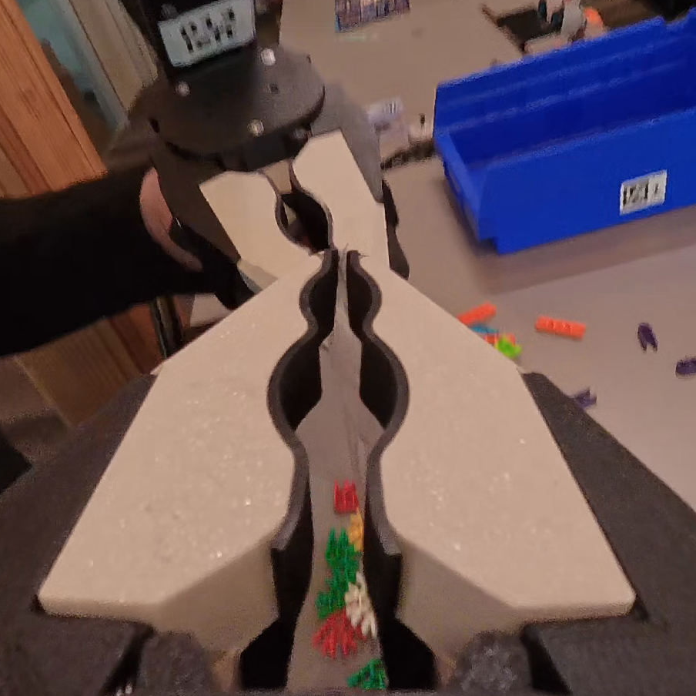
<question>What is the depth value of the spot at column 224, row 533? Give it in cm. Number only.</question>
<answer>7.2</answer>
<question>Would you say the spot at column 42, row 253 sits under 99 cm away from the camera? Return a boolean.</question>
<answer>true</answer>
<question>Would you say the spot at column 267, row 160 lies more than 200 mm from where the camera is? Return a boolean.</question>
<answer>true</answer>
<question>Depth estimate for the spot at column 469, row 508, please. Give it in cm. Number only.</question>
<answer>7.5</answer>
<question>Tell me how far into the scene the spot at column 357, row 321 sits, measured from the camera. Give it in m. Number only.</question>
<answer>0.127</answer>
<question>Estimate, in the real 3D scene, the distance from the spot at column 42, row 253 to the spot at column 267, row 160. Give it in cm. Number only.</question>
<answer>22.7</answer>
